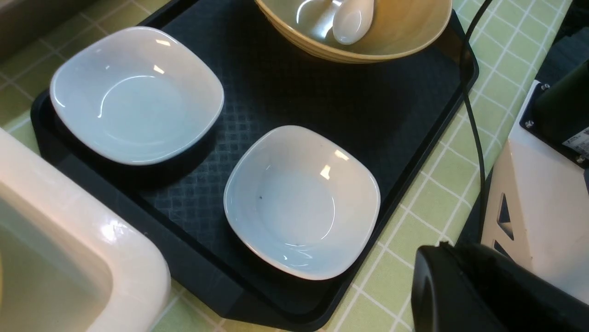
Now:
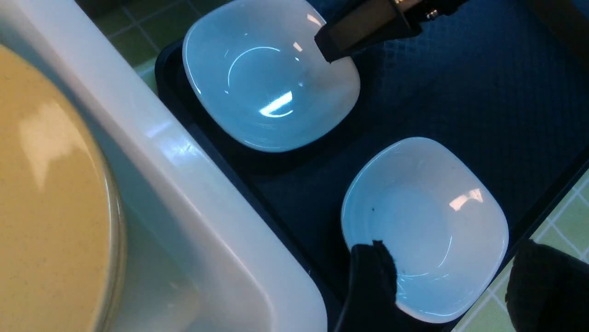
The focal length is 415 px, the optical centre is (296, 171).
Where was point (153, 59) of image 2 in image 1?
[29, 109]
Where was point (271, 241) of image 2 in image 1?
[106, 215]
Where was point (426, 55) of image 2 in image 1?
[287, 58]
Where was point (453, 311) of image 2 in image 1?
[342, 265]
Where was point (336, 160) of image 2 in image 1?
[219, 162]
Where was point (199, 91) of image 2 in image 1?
[71, 125]
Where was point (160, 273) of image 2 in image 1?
[63, 296]
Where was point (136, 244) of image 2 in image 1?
[35, 275]
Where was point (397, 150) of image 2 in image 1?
[267, 139]
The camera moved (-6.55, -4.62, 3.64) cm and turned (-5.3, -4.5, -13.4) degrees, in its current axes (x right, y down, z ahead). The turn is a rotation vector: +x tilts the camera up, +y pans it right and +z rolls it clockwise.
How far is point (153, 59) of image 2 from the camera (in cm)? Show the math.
In image 1: (29, 109)
Lens distortion: small
With the camera's turn undone = (29, 109) rotated by (5.3, 4.5, 13.4) degrees = (92, 17)
Disparity in x = 92 - 153 = -61 px
Pixels from centre = 92 - 296 = -204 px
Depth = (focal length * move right - pixels from centre * move ahead) / disparity = (415 * (-6.55) - (-204) * 3.64) / (-61) = (-2718.25 - (-742.56)) / (-61) = -1975.69 / (-61) = 32.4 cm
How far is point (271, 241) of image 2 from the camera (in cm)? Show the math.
In image 1: (106, 215)
Lens distortion: small
With the camera's turn undone = (106, 215) rotated by (5.3, 4.5, 13.4) degrees = (144, 136)
Disparity in x = 144 - 271 = -127 px
Pixels from centre = 144 - 296 = -152 px
Depth = (focal length * move right - pixels from centre * move ahead) / disparity = (415 * (-6.55) - (-152) * 3.64) / (-127) = (-2718.25 - (-553.28)) / (-127) = -2164.97 / (-127) = 17.0 cm
